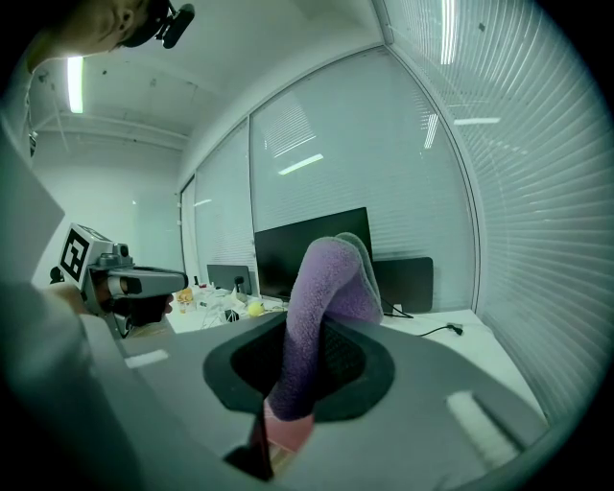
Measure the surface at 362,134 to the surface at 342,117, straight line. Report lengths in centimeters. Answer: 18.5 centimeters
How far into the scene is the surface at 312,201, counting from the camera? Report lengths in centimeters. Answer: 81.9 centimeters
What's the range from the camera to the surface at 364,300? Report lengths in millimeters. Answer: 111 millimeters
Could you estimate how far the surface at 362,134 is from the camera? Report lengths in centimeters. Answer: 63.8 centimeters
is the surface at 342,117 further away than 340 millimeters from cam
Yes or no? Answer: Yes
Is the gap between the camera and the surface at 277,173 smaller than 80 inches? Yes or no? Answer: Yes
